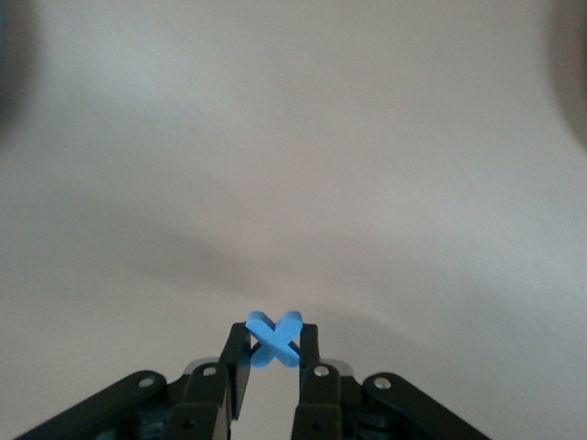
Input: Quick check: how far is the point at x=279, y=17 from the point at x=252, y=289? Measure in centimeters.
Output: ~16.9 cm
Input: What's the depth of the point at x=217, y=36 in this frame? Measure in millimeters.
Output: The point at x=217, y=36 sits about 213 mm away.
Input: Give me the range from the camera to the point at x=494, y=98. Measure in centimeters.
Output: Roughly 21.8 cm.
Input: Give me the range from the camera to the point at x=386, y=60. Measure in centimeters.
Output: Roughly 21.5 cm.
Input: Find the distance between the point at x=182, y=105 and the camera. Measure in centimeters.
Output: Close to 21.8 cm.
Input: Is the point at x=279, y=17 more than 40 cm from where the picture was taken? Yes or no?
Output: No
